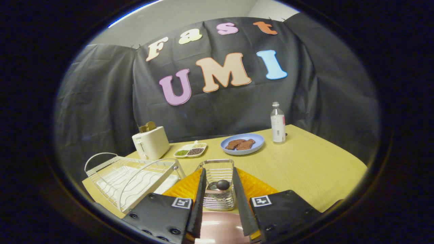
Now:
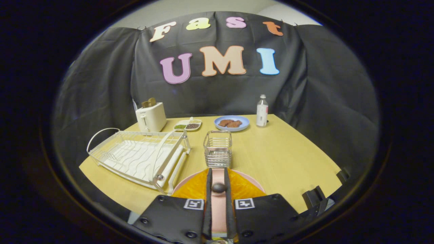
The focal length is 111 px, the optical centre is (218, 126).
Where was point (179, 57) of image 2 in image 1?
[176, 74]
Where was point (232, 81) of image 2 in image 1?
[239, 94]
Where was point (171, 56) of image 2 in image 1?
[169, 75]
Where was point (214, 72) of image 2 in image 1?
[216, 86]
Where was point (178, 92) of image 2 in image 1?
[182, 114]
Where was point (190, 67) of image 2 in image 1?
[190, 84]
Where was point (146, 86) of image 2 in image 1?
[149, 109]
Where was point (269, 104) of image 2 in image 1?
[285, 113]
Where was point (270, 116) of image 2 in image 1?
[288, 127]
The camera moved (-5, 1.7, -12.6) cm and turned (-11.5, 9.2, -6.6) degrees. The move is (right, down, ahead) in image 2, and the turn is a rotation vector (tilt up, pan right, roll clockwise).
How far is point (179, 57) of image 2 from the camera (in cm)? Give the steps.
Same point in image 1: (176, 74)
Lens distortion: too large to triangulate
Depth by eye ~ 73.2 cm
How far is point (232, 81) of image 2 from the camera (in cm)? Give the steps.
Same point in image 1: (239, 94)
Lens distortion: too large to triangulate
Depth by eye ~ 82.0 cm
